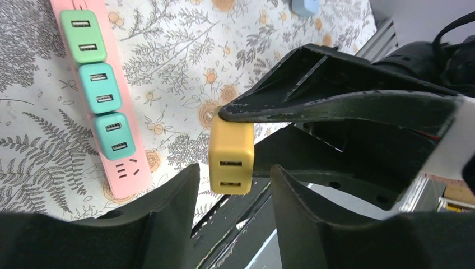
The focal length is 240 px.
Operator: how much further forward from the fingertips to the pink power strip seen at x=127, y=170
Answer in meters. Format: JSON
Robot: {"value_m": 0.058}
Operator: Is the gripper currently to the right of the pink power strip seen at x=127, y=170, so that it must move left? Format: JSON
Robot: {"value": true}
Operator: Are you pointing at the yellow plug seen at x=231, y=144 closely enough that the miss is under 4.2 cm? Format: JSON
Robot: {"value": true}
